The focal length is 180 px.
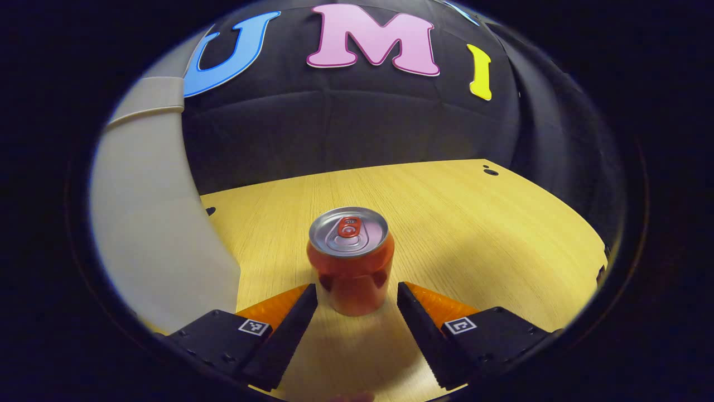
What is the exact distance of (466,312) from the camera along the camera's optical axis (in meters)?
0.07

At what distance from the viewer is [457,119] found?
0.43 metres

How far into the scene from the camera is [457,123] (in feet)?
1.45

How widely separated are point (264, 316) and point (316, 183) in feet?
1.27

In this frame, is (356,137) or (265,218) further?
(356,137)

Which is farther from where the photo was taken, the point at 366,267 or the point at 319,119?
the point at 319,119

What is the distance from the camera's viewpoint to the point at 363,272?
10.7 centimetres

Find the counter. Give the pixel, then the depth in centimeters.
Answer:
(474,223), 26.9 centimeters

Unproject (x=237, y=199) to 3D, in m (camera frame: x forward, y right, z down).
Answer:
(0.391, -0.309, -0.017)

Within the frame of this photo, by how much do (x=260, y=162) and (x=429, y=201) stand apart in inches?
16.67

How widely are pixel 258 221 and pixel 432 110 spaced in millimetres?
536

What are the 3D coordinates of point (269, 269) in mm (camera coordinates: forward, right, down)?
(210, -120, 100)

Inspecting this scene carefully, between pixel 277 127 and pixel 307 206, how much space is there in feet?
0.77

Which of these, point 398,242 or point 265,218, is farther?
point 265,218

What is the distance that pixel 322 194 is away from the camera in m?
0.39

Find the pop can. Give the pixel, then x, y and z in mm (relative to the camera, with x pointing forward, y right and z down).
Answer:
(350,259), at (103, -3, 37)

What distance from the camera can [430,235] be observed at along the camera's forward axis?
10.14 inches

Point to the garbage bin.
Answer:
[151, 223]

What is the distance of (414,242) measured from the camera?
24.8 cm

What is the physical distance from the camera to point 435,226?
27.4 centimetres
